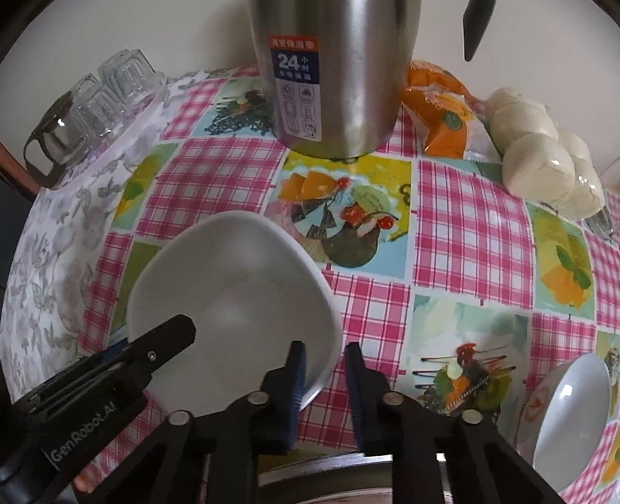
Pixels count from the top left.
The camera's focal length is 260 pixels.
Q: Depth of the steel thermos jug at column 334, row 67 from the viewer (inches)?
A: 5.5
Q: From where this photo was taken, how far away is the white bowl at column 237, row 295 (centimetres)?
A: 17.1
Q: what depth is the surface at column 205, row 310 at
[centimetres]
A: 16.4
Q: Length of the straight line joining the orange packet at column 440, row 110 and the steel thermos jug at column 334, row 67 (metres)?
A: 0.114
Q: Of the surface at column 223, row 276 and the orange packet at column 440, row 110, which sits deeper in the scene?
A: orange packet at column 440, row 110
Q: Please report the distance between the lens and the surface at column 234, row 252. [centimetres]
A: 15.3
